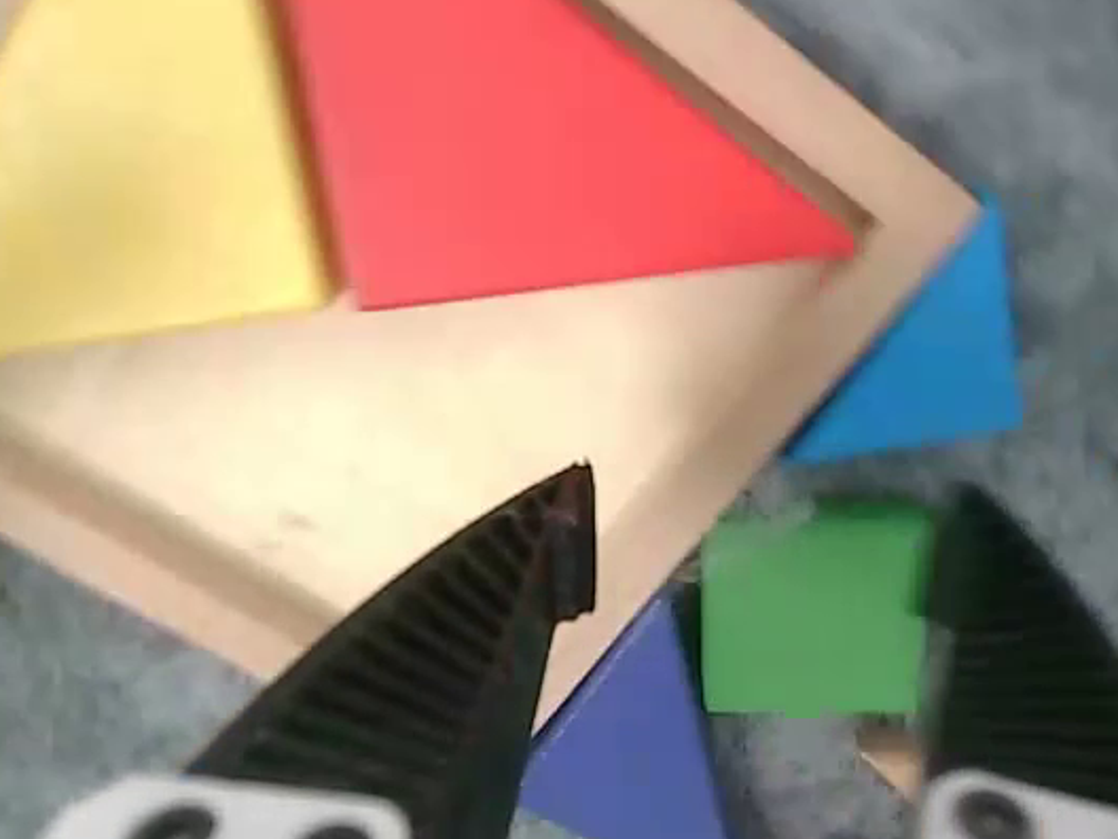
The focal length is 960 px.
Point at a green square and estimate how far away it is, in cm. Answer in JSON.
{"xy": [809, 611], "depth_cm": 14.9}
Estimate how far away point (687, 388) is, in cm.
14.0
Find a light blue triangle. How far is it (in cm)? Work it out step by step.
Position in the image: (926, 356)
Opposite edges: (887, 328), (1008, 426)
Apparent size = √((1008 - 887)² + (426 - 328)²) = 156 px
Real size ≈ 2.3 cm
Distance = focal length × real size / apparent size = 960 × 2.3 / 156 = 14.2 cm
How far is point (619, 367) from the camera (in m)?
0.141
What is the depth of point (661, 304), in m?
0.137
